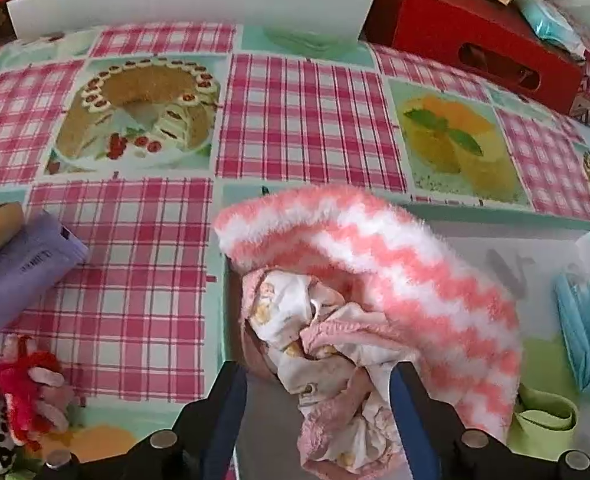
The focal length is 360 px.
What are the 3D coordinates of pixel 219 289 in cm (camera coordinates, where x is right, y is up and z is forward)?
(-3.8, -2.5, 18.0)

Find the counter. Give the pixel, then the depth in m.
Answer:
(305, 121), 0.244 m

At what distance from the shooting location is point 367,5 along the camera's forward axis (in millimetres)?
314

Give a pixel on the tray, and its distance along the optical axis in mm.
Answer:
(511, 227), 219 mm

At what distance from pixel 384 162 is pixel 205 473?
0.219 metres

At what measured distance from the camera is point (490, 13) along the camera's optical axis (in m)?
0.370

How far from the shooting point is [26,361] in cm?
12.6

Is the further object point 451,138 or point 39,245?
point 451,138

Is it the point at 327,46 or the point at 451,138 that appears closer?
the point at 451,138

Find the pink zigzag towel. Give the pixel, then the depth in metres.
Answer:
(376, 256), 0.142 metres

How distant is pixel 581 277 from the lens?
0.230 metres

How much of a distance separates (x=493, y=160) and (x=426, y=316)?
20.5 centimetres

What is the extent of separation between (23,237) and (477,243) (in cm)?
27.9

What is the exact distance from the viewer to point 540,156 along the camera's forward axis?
0.962 ft

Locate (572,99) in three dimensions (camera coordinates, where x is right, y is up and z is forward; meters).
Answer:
(0.433, 0.241, 0.422)

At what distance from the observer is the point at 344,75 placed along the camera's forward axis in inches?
10.79

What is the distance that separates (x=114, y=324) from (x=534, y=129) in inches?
15.99

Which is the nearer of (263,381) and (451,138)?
(263,381)

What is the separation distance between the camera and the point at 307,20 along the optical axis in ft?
1.078

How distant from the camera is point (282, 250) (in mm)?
154
